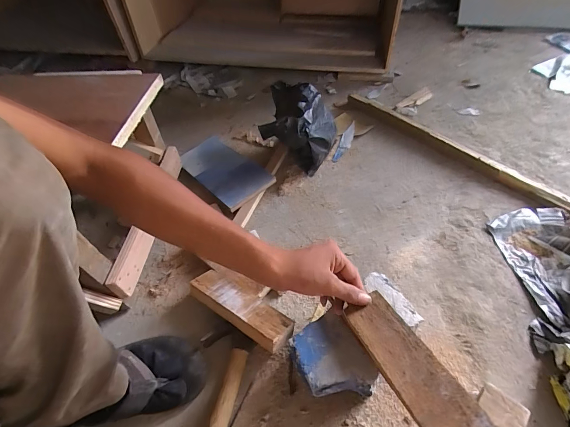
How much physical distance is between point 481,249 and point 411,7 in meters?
1.57

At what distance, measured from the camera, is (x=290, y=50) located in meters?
1.14

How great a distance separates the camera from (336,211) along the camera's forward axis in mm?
711

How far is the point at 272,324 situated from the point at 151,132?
0.48 meters

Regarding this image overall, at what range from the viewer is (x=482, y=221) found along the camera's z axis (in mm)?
676

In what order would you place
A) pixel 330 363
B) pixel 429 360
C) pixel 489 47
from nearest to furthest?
pixel 429 360 → pixel 330 363 → pixel 489 47

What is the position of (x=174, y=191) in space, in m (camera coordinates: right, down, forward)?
(-0.129, -0.026, 0.358)

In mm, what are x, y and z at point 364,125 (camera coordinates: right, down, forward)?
(248, -273, 927)

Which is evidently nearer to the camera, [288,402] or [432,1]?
[288,402]

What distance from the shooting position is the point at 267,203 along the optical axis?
0.74m

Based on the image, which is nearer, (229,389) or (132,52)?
(229,389)

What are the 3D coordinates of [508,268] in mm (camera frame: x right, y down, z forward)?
(448, 110, 597)

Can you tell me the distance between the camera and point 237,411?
0.47 meters

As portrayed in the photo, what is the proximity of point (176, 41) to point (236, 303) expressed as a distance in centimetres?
108.9

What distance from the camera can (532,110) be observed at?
94.9cm

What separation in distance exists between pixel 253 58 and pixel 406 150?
65.0 centimetres

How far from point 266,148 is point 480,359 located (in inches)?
26.66

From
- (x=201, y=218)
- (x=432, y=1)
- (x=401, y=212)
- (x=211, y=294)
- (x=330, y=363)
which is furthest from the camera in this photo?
(x=432, y=1)

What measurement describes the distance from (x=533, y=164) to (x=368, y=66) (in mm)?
624

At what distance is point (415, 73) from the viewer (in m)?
1.12

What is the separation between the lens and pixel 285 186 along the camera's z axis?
30.15 inches

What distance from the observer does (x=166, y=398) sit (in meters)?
0.46

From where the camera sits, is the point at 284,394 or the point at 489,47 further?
the point at 489,47
